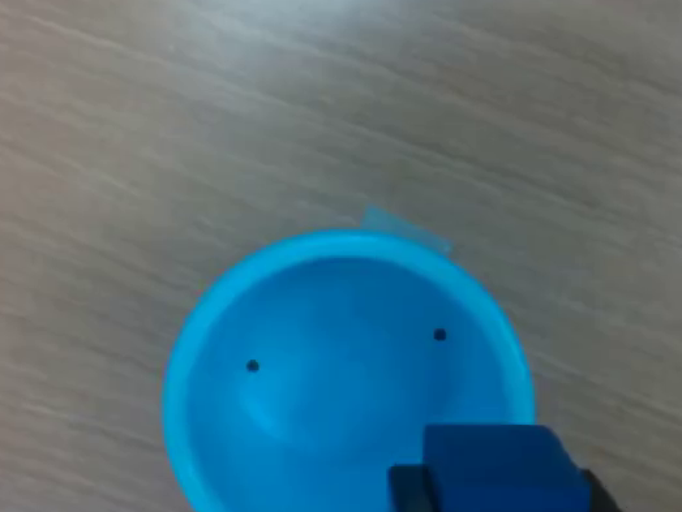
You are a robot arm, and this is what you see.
**Question:** Find the depth of the spot at x=357, y=61. Round it. Reply in plain English.
**Answer:** Close to 0.27 meters.

**Question:** Tell me if the spot at x=318, y=319 is nearer to the camera than 0.4 meters.
**Answer:** Yes

**Question:** What's the z-distance of the spot at x=65, y=463 from the camera? Round it. Reply in plain English.
**Answer:** 0.30 meters or so.

